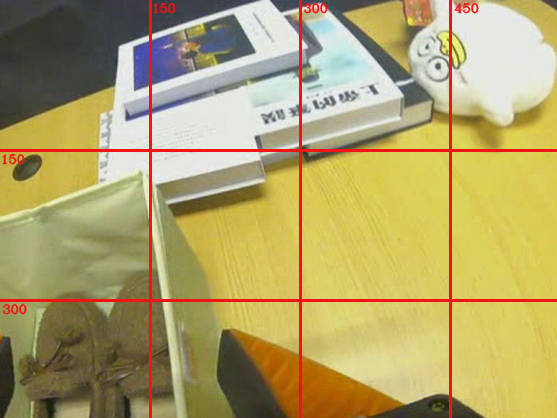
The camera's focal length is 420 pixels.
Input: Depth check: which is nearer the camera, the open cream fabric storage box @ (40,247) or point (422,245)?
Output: the open cream fabric storage box @ (40,247)
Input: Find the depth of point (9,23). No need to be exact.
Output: 0.54 metres
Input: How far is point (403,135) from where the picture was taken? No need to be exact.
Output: 0.48 metres
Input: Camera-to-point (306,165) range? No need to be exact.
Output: 0.47 metres
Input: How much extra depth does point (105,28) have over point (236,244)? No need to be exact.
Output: 0.19 metres
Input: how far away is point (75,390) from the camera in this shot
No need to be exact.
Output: 0.31 metres
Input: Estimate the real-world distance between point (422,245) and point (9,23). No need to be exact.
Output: 0.72 metres
